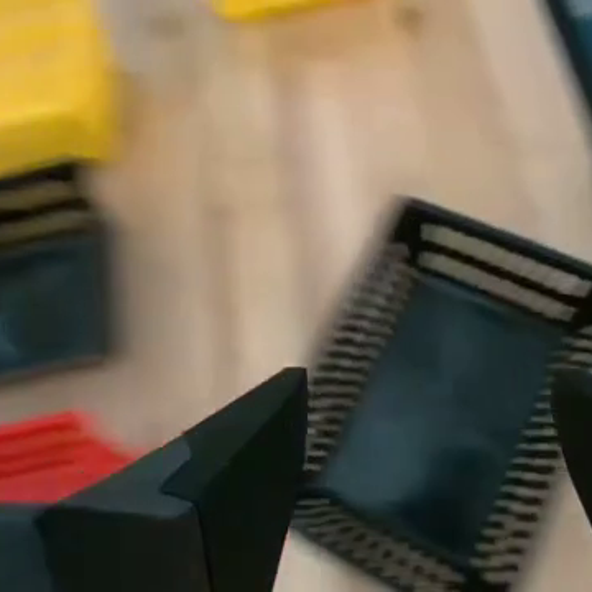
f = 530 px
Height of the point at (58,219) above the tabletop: 1.7 cm.
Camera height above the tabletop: 27.2 cm.
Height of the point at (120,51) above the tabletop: 0.0 cm.
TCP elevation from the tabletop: 16.2 cm.
